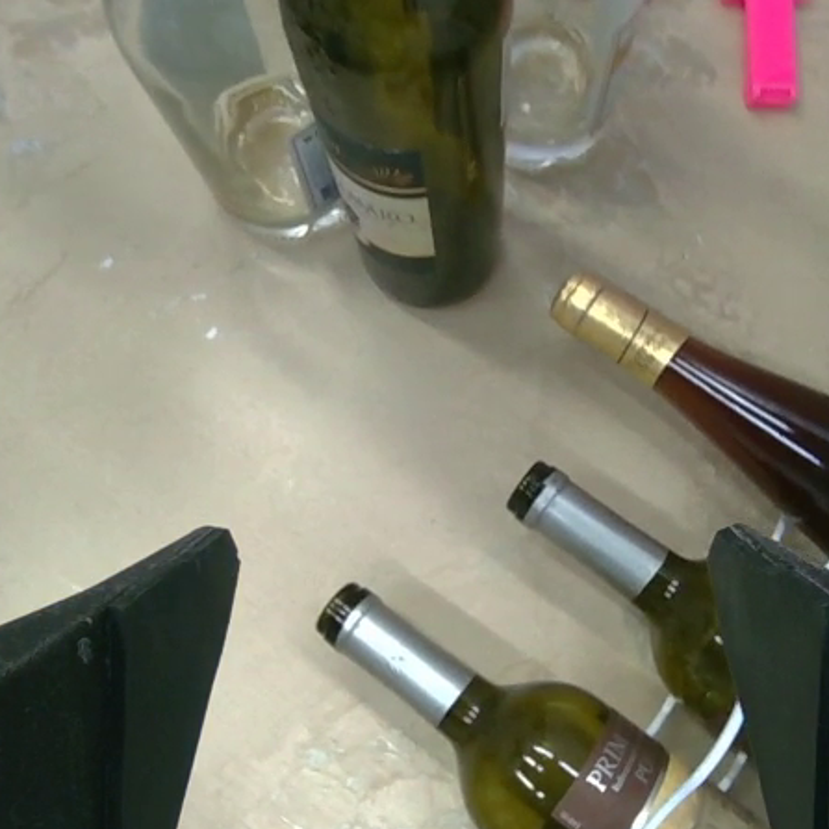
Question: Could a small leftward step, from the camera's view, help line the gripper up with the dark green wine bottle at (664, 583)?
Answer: no

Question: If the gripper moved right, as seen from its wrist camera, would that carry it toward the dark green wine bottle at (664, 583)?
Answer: yes

